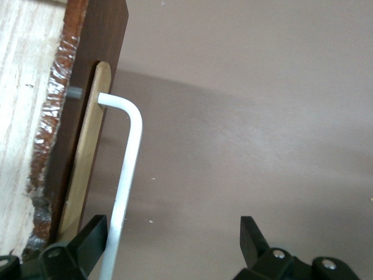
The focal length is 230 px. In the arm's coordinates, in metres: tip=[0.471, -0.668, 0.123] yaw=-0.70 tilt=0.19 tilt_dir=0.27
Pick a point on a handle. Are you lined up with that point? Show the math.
Handle: at (126, 175)
Where the gripper would land: (169, 198)
Gap right in the image ≈ -0.031 m
Gap up in the image ≈ 0.040 m
Image right, in the arm's axes = (cos(yaw), sin(yaw)) = (cos(-0.70), sin(-0.70)) = (0.765, -0.644)
Image up, in the arm's axes = (-sin(yaw), cos(yaw)) = (0.644, 0.765)
Move = gap right × image right + gap up × image up = -0.031 × (0.765, -0.644) + 0.040 × (0.644, 0.765) = (0.002, 0.051) m
Goal = tip + move = (0.471, -0.668) + (0.002, 0.051) = (0.473, -0.617) m
Distance to move = √(0.002² + 0.051²) = 0.051 m
Lined up (within 0.02 m)? 0.051 ≥ 0.02, so no
